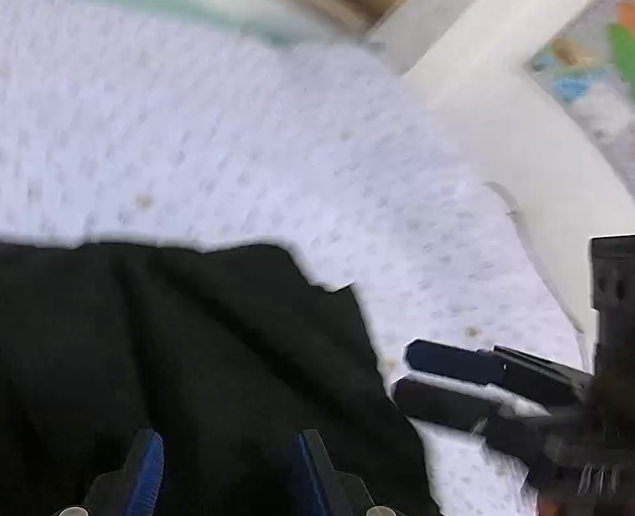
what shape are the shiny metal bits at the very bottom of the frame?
They look round.

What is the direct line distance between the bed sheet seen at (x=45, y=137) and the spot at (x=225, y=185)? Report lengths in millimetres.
224 millimetres.

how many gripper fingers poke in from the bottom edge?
Two fingers poke in from the bottom edge.

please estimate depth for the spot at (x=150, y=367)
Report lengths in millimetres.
204 millimetres.

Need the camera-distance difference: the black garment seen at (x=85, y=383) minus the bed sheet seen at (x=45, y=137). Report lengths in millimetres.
-156 millimetres.

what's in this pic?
A wrist-camera view of black fabric lying on a white speckled sheet, with gripper fingers at the bottom edge and another black gripper on the right.

